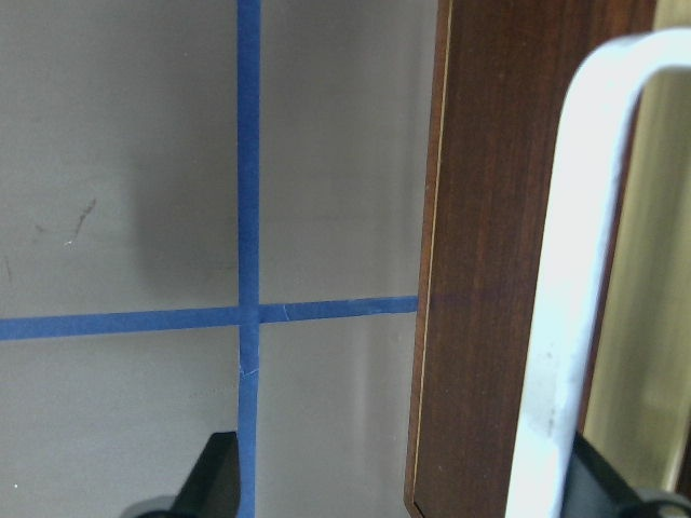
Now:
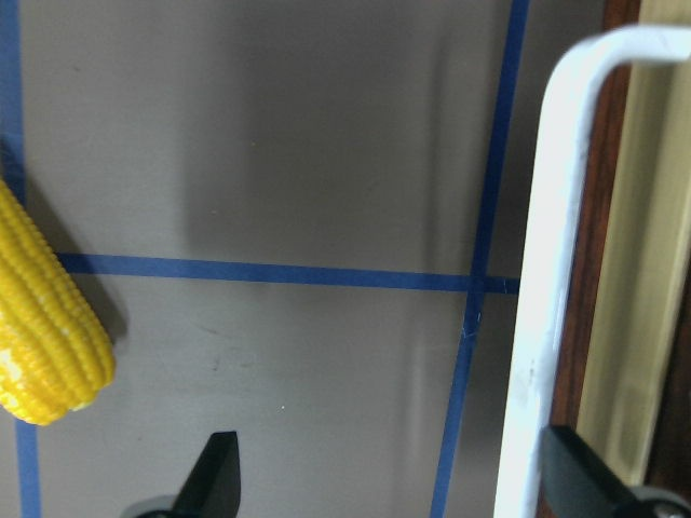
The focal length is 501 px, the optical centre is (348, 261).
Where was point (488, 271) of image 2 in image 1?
[262, 297]
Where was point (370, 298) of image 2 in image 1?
[110, 346]
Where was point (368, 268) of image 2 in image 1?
[100, 311]
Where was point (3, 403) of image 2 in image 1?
out of view
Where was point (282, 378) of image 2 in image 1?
[8, 453]
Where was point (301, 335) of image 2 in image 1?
[23, 400]
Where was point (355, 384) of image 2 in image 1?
[111, 447]
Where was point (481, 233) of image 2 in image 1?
[244, 256]
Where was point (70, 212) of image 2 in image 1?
out of view
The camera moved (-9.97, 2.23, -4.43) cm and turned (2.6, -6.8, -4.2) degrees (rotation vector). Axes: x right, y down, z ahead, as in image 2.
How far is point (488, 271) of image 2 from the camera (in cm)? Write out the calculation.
Match in image 1: (262, 297)
Lens distortion: small
With the camera's turn undone = (262, 297) rotated by (-2.6, 6.8, 4.2) degrees = (319, 315)
Disparity in x = 319 - 488 = -169 px
Pixels from centre = 319 - 348 = -29 px
Depth = (focal length * move right - pixels from centre * move ahead) / disparity = (501 * (-9.97) - (-29) * (-4.43)) / (-169) = (-4994.97 - 128.47) / (-169) = -5123.44 / (-169) = 30.3 cm
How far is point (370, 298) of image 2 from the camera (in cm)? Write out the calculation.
Match in image 1: (110, 346)
Lens distortion: small
With the camera's turn undone = (110, 346) rotated by (-2.6, 6.8, 4.2) degrees = (172, 350)
Disparity in x = 172 - 370 = -198 px
Pixels from centre = 172 - 348 = -176 px
Depth = (focal length * move right - pixels from centre * move ahead) / disparity = (501 * (-9.97) - (-176) * (-4.43)) / (-198) = (-4994.97 - 779.68) / (-198) = -5774.65 / (-198) = 29.2 cm
